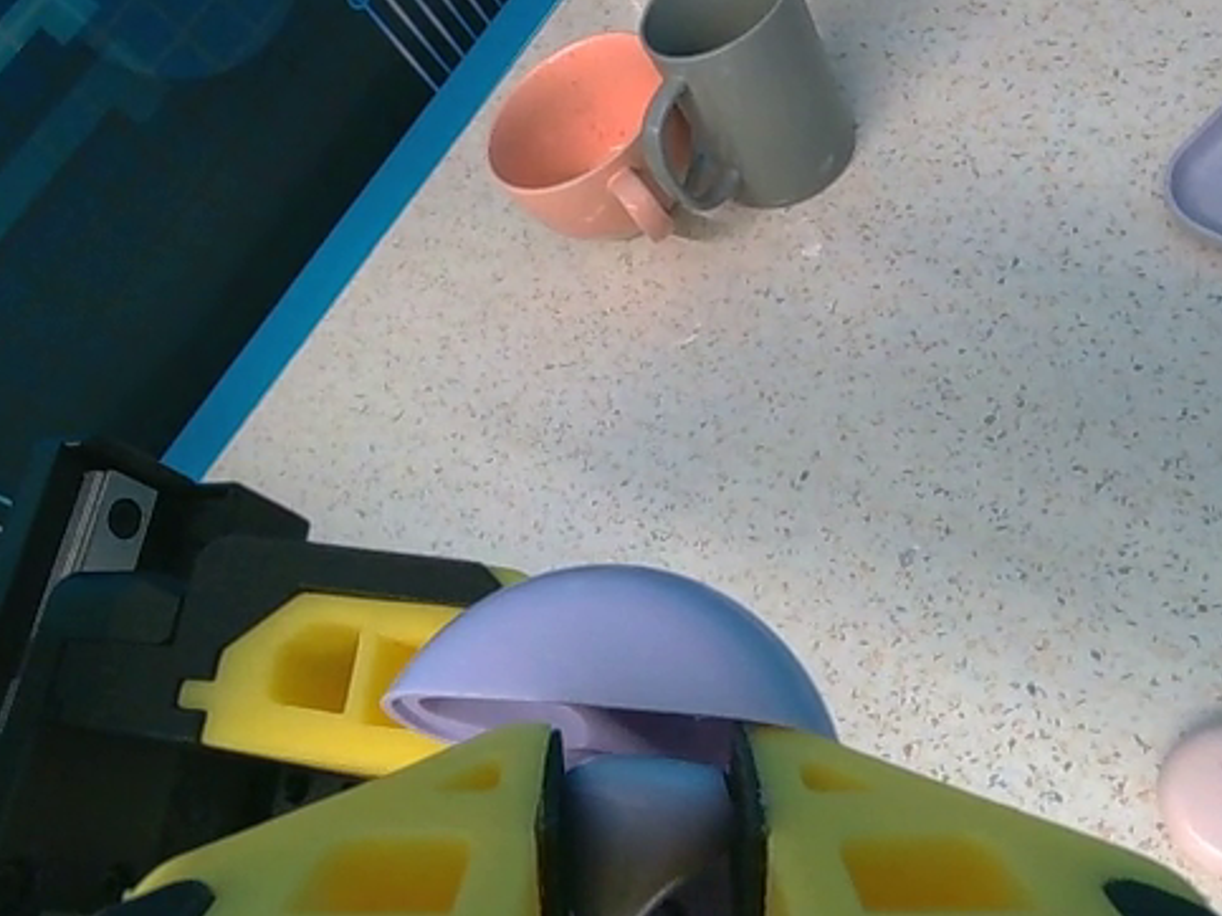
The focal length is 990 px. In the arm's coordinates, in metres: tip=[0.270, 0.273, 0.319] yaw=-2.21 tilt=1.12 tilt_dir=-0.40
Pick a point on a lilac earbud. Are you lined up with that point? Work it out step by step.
Lilac earbud: at (638, 843)
Where the gripper would land if it went straight down: (650, 777)
Offset right in the picture: about 0.002 m
Offset up in the picture: about -0.007 m
Picture right, in the arm's axes = (cos(yaw), sin(yaw)) = (cos(-2.21), sin(-2.21)) = (-0.597, -0.803)
Picture up, in the arm's axes = (-sin(yaw), cos(yaw)) = (0.803, -0.597)
Move = offset right * picture right + offset up * picture up = 0.002 * (-0.597, -0.803) + (-0.007) * (0.803, -0.597) = (-0.007, 0.003) m
Goal = tip + move = (0.270, 0.273) + (-0.007, 0.003) = (0.263, 0.276) m
Distance to move = sqrt((-0.007)^2 + 0.003^2) = 0.008 m
Lined up (within 0.02 m)? 0.008 < 0.02, so yes
